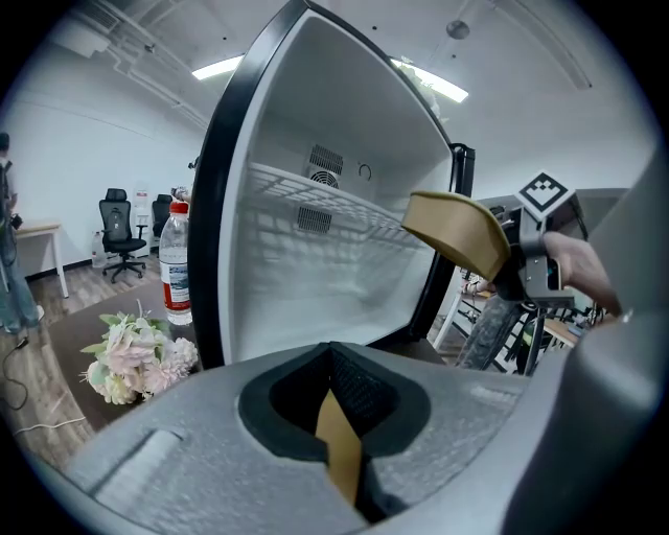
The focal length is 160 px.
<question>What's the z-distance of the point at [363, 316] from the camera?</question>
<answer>33.6 cm.</answer>
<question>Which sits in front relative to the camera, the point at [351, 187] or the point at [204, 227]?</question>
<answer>The point at [204, 227].</answer>
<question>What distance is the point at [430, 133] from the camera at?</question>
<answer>22.6 cm.</answer>
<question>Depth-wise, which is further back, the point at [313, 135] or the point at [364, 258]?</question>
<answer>The point at [364, 258].</answer>
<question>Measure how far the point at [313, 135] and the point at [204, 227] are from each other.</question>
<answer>34.2 cm.</answer>
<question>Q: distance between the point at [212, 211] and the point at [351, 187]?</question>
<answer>37.5 cm.</answer>
